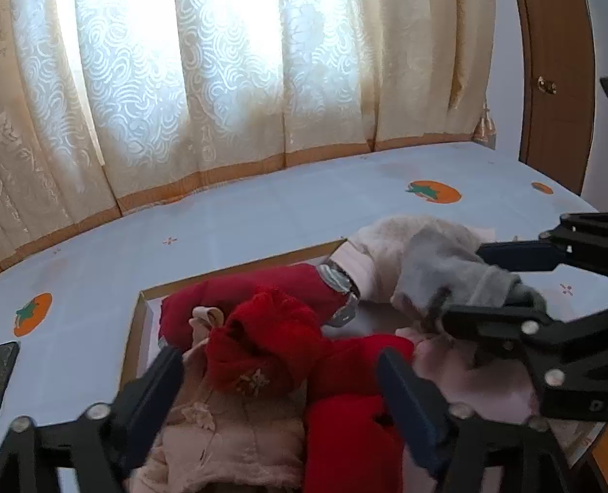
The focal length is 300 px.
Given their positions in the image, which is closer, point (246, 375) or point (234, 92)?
point (246, 375)

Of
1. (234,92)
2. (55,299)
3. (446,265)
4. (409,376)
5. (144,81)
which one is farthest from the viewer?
(234,92)

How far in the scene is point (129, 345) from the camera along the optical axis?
0.652 feet

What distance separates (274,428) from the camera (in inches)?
4.94

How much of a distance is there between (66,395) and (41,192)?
1.261 ft

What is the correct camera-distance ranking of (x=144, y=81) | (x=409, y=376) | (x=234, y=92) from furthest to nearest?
1. (x=234, y=92)
2. (x=144, y=81)
3. (x=409, y=376)

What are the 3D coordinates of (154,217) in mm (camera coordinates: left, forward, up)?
(241, 444, 51)

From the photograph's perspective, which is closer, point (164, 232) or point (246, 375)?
point (246, 375)

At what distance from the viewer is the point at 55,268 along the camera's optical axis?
361 mm

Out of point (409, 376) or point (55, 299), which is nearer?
point (409, 376)

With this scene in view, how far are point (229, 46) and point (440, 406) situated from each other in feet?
1.605

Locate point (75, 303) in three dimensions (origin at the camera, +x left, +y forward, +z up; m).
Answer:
(0.280, 0.284, -0.065)

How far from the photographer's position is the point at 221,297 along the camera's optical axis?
20.2cm

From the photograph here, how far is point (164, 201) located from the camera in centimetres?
48.2

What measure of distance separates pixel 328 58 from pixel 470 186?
1.028ft

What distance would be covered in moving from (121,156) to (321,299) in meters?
0.409

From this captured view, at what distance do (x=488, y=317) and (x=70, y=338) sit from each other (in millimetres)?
360

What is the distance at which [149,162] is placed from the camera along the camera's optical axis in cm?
43.4

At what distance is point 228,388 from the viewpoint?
0.425ft

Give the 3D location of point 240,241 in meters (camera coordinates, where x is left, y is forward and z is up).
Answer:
(0.076, 0.353, 0.007)

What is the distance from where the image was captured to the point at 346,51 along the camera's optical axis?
1.435ft

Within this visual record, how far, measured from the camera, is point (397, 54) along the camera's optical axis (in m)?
0.457

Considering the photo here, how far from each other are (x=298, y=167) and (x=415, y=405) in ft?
1.656
